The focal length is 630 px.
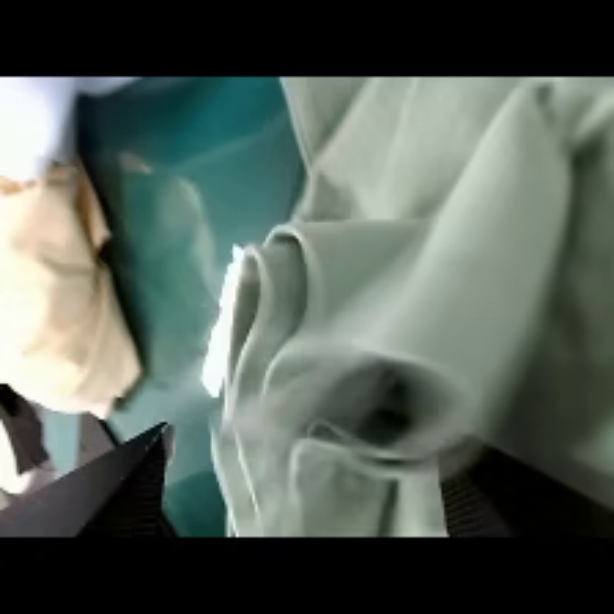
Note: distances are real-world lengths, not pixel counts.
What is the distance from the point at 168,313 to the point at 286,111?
16.4 cm

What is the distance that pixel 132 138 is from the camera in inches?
13.54

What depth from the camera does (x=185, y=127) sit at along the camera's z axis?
302 millimetres

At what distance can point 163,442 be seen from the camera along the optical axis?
0.158 m

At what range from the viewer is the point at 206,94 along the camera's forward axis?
0.281 metres

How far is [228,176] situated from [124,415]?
9.61 inches

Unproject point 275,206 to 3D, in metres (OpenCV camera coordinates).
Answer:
(0.004, -0.057, 0.267)

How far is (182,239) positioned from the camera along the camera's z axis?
1.105 ft

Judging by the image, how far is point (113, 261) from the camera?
40.9 centimetres

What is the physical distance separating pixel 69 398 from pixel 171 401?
68 millimetres

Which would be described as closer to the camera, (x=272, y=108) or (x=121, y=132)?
(x=272, y=108)

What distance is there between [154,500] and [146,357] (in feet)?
0.873

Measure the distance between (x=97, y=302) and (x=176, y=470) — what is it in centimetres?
12.7

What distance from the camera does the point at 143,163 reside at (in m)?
0.343

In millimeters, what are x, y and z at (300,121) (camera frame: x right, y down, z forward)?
(13, -82, 235)

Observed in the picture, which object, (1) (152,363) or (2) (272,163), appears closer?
(2) (272,163)

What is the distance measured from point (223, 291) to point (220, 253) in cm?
2.0

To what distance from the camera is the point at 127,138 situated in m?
0.348

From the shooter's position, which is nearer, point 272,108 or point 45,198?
point 272,108

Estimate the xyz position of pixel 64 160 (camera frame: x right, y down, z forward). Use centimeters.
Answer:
(-12.2, -10.9, 38.0)

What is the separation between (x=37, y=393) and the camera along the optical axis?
416 millimetres
